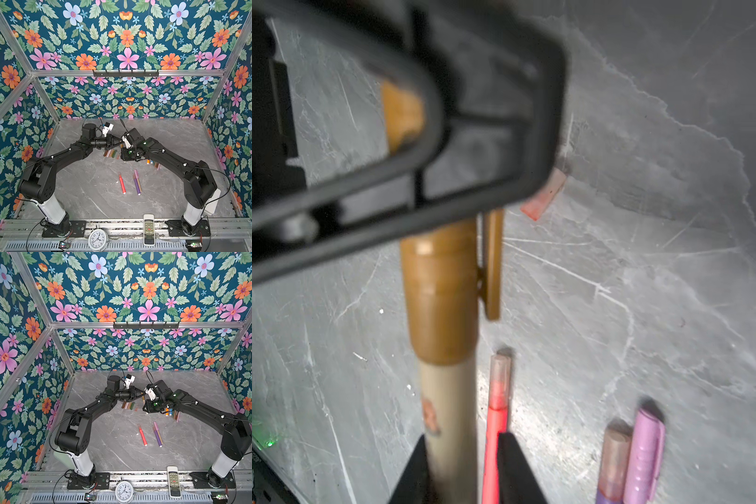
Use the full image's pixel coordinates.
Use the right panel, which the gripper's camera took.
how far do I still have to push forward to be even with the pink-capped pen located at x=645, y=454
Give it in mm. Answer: 61
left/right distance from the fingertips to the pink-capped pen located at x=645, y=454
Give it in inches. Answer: right: 4.4
